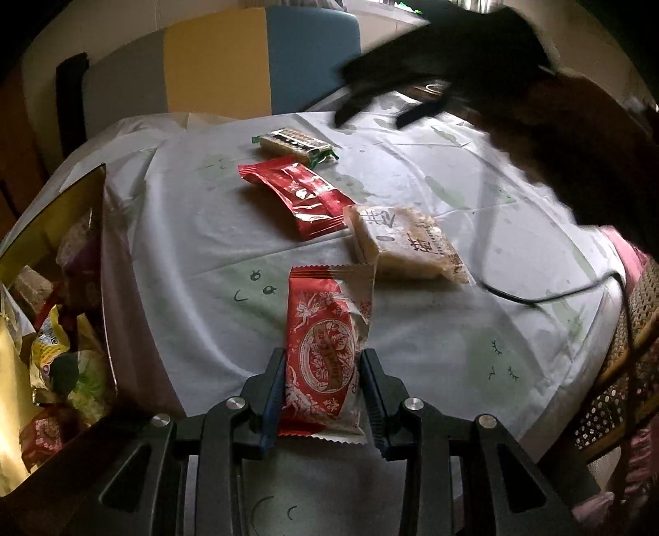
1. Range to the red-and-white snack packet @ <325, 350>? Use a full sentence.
Measured from the camera, the red-and-white snack packet @ <325, 350> is 10.1 centimetres away.
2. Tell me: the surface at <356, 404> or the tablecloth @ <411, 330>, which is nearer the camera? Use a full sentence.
In the comparison between the surface at <356, 404> and the tablecloth @ <411, 330>, the closer to the camera is the surface at <356, 404>.
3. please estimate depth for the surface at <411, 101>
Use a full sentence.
The camera sees the surface at <411, 101> at a depth of 61.3 centimetres.
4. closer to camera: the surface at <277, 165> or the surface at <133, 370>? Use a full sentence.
Checking the surface at <277, 165> against the surface at <133, 370>, the one with less depth is the surface at <133, 370>.
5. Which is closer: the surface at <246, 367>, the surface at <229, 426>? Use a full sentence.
Of the surface at <246, 367> and the surface at <229, 426>, the lower depth value goes to the surface at <229, 426>.
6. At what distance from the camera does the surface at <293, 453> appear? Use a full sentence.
The z-distance from the camera to the surface at <293, 453> is 9.7 centimetres.
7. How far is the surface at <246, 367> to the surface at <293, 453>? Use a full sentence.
The straight-line distance between the surface at <246, 367> and the surface at <293, 453> is 4.9 centimetres.
